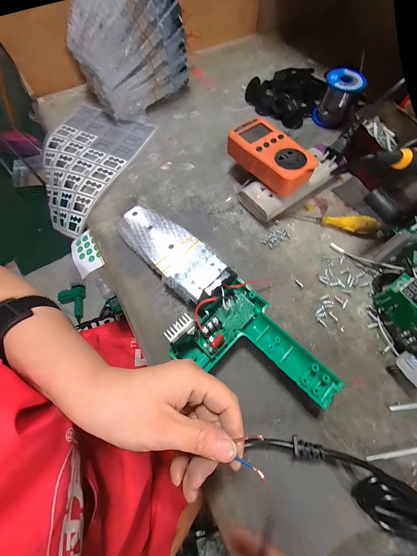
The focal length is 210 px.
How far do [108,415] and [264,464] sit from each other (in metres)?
0.169

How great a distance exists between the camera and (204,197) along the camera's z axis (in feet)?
1.113

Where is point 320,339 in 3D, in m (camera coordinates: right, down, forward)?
(0.136, 0.075, 0.259)

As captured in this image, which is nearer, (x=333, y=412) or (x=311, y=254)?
(x=333, y=412)

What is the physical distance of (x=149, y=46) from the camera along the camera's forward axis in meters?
0.362

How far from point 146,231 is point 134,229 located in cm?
2.0

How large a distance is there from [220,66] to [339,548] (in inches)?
30.07

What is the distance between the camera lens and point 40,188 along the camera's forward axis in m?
1.288

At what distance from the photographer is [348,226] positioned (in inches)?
12.21

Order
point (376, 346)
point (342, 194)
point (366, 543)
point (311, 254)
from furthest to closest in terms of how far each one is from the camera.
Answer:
point (342, 194) → point (311, 254) → point (376, 346) → point (366, 543)

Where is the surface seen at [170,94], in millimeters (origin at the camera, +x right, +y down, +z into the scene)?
(-79, -376, 438)

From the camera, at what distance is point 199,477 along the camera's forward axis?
0.149 metres

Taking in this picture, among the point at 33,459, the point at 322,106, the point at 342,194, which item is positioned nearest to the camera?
the point at 33,459

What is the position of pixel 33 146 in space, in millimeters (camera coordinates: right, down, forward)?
(-1116, -838, 1365)

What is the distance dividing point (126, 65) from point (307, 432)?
2.022 feet

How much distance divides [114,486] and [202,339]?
0.216 m

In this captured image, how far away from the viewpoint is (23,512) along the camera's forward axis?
0.150 metres

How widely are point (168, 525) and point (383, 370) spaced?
390 mm

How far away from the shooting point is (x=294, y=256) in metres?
0.303

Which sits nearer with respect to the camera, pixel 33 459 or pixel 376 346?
pixel 33 459

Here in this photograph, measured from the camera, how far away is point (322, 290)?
0.283 metres

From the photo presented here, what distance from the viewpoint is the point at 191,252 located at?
0.271 metres

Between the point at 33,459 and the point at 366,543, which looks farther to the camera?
the point at 366,543
